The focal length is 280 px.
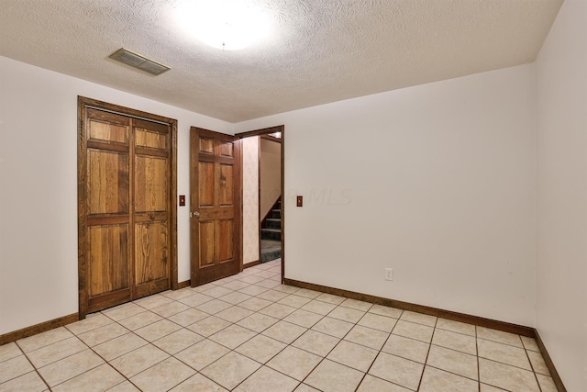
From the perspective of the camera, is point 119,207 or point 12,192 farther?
point 119,207

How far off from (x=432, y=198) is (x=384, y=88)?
1.27m

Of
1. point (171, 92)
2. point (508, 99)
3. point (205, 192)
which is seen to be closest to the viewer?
point (508, 99)

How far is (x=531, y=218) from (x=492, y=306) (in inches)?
34.0

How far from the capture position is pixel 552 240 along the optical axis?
196 centimetres

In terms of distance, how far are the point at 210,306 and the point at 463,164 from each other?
3013 mm

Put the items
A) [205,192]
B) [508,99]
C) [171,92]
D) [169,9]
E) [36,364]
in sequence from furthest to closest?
[205,192] → [171,92] → [508,99] → [36,364] → [169,9]

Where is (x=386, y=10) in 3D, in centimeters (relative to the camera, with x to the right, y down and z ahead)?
(58, -115, 176)

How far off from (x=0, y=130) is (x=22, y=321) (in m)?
1.63

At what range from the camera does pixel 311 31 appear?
1.98m

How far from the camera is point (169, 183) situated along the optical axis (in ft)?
12.0

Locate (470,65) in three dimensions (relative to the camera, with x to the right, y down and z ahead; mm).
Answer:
(1561, -1146, 2488)

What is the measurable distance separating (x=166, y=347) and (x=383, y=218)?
2421mm

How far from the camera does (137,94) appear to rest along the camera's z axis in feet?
10.6

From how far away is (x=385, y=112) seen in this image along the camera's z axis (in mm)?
3156

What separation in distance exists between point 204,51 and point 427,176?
2380 millimetres

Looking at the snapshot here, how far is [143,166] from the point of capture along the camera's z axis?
339cm

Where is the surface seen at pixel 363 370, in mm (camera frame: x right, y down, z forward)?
(496, 1232, 2000)

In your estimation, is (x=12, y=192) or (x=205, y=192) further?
(x=205, y=192)

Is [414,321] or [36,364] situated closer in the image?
[36,364]

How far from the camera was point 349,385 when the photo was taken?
6.05 feet

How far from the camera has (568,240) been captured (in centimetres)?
165

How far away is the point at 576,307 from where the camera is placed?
4.99 ft
